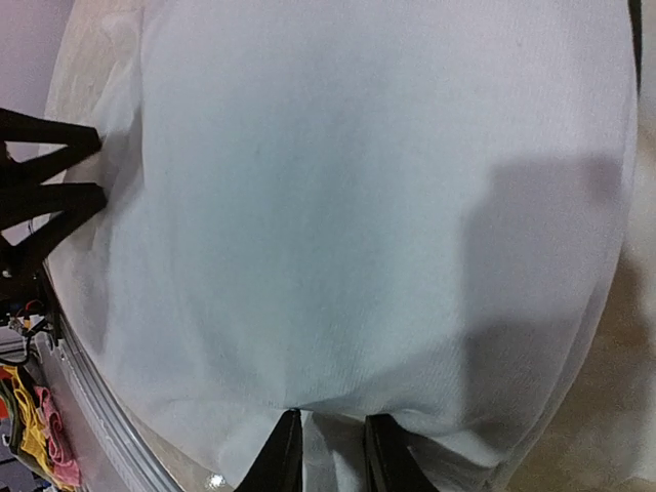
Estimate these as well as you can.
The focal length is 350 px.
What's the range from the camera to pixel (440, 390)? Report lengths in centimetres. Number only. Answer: 7.7
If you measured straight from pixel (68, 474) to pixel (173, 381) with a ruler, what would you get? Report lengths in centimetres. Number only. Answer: 75.0
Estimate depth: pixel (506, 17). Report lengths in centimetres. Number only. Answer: 6.5
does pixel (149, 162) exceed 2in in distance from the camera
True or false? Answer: true
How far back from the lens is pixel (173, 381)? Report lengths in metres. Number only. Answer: 0.127
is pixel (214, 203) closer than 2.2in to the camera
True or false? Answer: false
